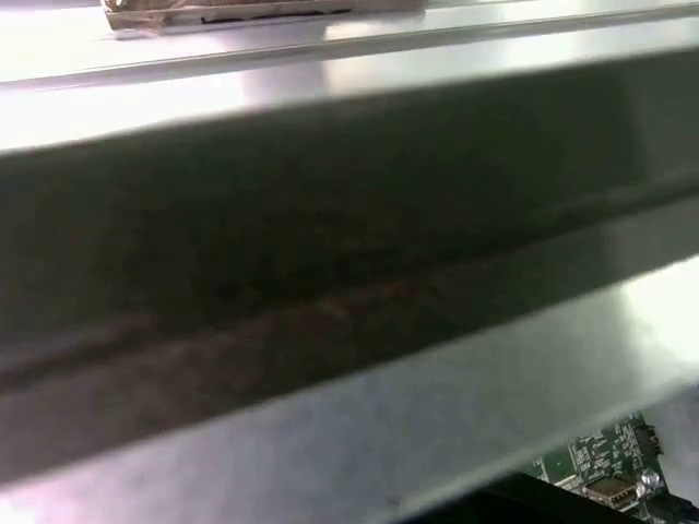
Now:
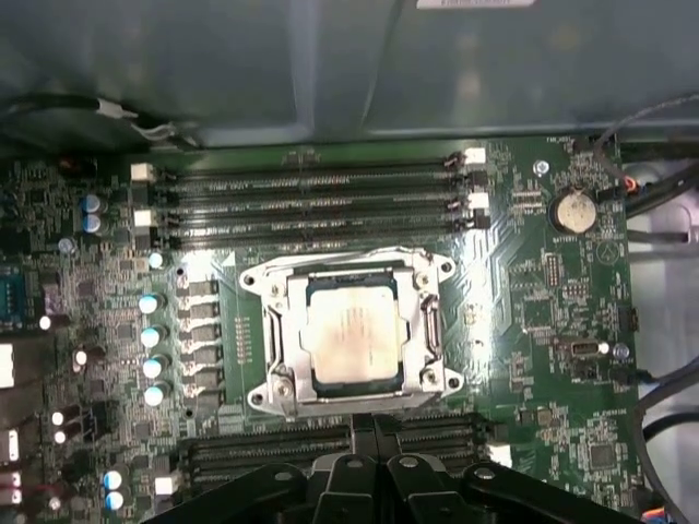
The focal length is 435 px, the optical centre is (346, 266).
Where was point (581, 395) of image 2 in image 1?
out of view
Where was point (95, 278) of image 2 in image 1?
out of view
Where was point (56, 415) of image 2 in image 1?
out of view
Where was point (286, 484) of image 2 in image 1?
on the gripper
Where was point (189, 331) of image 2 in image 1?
out of view
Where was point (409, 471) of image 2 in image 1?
on the gripper
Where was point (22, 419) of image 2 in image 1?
out of view
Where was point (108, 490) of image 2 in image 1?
out of view
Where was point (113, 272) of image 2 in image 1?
out of view
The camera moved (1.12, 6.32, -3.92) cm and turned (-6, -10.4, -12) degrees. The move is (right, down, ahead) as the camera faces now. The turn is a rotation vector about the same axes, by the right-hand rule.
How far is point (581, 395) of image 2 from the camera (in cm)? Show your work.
In image 1: out of view, so can't triangulate
Estimated depth ≈ 21.6 cm
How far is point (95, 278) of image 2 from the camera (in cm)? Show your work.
In image 1: out of view, so can't triangulate
Estimated depth ≈ 19.9 cm
